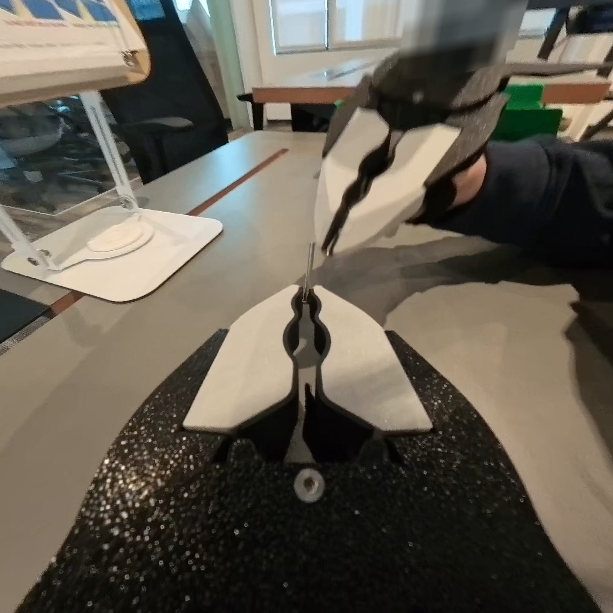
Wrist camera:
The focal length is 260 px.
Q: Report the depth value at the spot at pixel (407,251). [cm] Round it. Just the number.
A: 29
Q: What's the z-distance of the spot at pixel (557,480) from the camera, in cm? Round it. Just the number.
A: 14
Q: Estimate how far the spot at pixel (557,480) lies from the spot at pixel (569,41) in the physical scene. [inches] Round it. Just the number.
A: 161
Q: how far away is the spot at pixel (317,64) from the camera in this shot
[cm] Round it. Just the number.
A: 329
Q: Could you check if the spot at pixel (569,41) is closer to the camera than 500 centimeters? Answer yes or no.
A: yes
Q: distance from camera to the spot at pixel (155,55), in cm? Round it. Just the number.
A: 93
